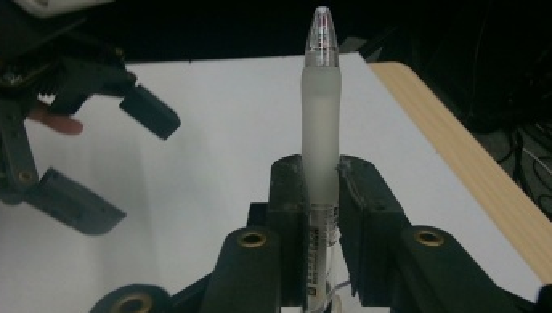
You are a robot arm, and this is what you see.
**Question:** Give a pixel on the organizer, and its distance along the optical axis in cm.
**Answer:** I can't see the organizer here.

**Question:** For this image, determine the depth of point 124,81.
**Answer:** About 24.9 cm from the camera.

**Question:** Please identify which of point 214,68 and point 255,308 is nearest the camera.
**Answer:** That's point 255,308.

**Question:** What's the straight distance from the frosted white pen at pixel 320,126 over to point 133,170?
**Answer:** That's roughly 26.1 cm.

